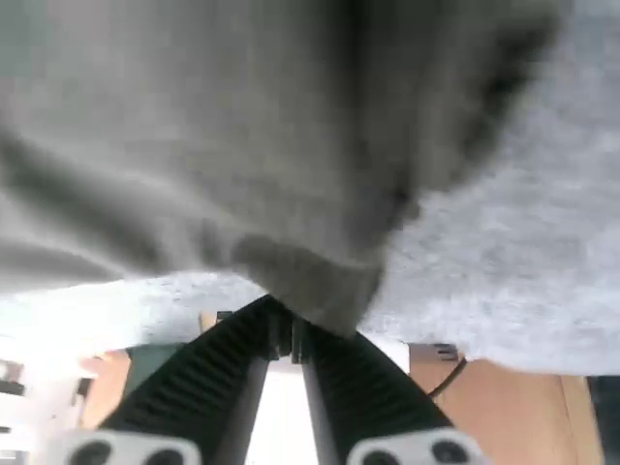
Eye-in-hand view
farther object (the spot at pixel column 488, row 292 | the spot at pixel column 480, row 348)	spot at pixel column 480, row 348
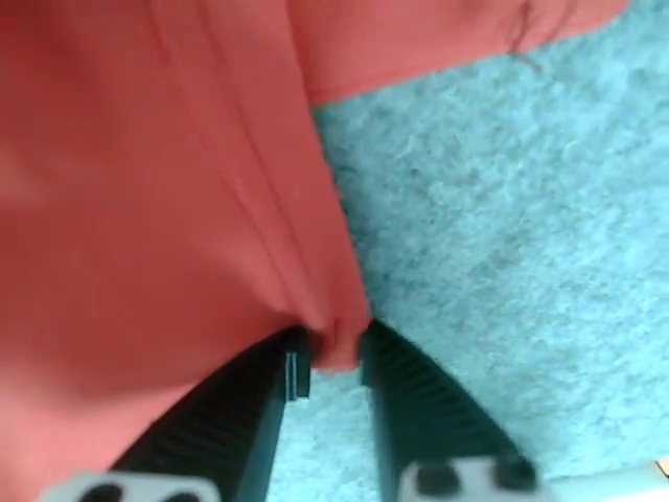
farther object (the spot at pixel column 291, row 358 | the spot at pixel column 600, row 322)	spot at pixel column 600, row 322
